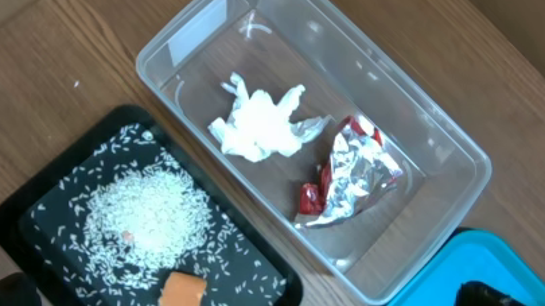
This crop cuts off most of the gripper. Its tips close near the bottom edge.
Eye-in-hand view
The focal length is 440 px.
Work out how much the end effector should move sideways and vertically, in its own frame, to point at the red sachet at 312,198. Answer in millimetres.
right 66 mm, then down 174 mm

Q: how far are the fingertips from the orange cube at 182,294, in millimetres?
around 362 mm

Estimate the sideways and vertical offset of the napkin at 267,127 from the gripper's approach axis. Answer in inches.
right 0.8 in, then down 4.5 in

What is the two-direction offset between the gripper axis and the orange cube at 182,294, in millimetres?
left 64 mm, then down 252 mm

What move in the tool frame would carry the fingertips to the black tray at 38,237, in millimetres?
left 215 mm, then down 213 mm, then forward 288 mm

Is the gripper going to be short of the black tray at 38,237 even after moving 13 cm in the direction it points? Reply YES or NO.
YES

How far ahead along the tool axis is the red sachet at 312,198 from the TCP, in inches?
around 11.9 in

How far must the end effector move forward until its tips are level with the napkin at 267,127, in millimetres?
around 348 mm

